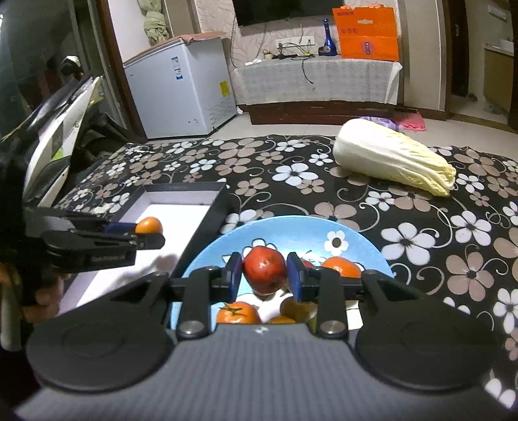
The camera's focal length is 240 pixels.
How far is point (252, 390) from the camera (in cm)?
3.6
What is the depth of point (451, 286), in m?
0.185
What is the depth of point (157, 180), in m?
0.490
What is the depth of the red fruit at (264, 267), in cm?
14.5
